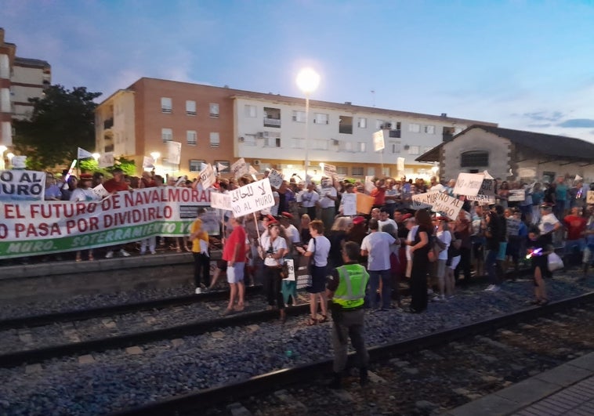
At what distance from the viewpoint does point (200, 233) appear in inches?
404

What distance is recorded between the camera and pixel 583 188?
2038 cm

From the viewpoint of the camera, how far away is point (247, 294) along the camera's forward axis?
10.7 m

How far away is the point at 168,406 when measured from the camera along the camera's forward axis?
5086mm

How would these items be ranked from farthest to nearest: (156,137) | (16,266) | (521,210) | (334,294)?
(156,137) > (521,210) > (16,266) > (334,294)

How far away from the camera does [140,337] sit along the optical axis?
7.52 metres

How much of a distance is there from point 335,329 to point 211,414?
1823mm

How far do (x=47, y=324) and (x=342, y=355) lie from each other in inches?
230

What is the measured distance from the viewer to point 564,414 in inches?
189

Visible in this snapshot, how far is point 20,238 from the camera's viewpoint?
10023 mm

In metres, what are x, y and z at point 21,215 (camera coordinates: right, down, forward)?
(-6.10, 0.17, 10.05)

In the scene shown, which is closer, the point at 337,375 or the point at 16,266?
the point at 337,375

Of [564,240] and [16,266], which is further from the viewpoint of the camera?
[564,240]

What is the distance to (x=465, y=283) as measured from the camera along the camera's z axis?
38.9 ft

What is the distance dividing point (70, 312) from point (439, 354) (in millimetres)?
6738

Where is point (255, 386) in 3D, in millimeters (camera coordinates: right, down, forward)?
(-515, 2238, 5684)

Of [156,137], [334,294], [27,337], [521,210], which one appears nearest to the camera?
[334,294]

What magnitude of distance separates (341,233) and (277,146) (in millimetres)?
38219

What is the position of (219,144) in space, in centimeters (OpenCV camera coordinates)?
(-766, -630, 4500)

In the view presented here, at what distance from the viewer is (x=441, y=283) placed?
10.2m

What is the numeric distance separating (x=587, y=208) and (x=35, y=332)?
1673cm

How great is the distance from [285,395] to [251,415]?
25.4 inches
